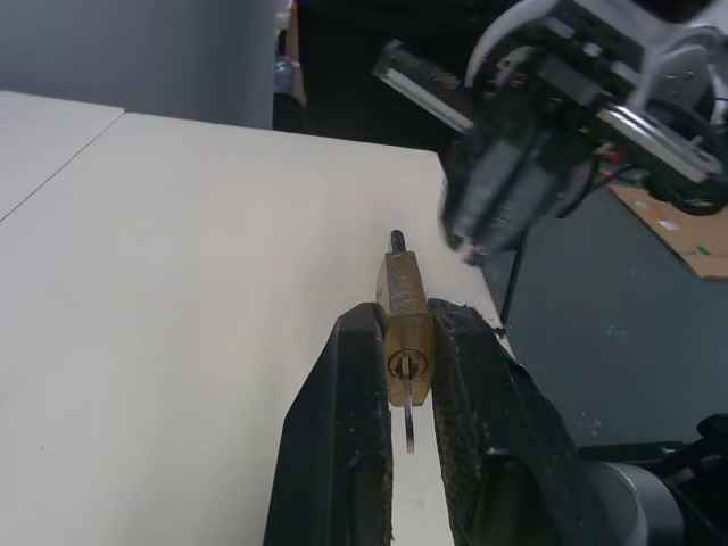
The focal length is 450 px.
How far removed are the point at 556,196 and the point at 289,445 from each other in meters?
0.120

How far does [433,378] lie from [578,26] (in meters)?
0.116

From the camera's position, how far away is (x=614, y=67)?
0.133m

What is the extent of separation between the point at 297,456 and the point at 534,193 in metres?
0.116

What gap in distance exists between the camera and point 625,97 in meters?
0.133

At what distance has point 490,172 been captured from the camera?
143 mm

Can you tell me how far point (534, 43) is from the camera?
0.138m

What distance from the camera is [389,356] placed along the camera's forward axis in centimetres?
9.1

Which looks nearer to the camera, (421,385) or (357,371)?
(357,371)

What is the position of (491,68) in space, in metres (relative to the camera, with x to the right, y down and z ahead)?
(0.042, -0.069, 0.148)

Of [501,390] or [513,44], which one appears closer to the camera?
[501,390]

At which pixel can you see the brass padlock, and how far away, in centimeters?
[407, 305], 9.2 centimeters

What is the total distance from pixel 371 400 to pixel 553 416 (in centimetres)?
2.6

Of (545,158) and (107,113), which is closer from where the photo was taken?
(545,158)

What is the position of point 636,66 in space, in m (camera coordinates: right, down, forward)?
(0.081, -0.063, 0.133)

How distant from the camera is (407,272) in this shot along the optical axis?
0.344 ft

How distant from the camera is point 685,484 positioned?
356mm

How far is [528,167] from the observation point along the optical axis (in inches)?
5.59

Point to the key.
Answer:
(410, 423)
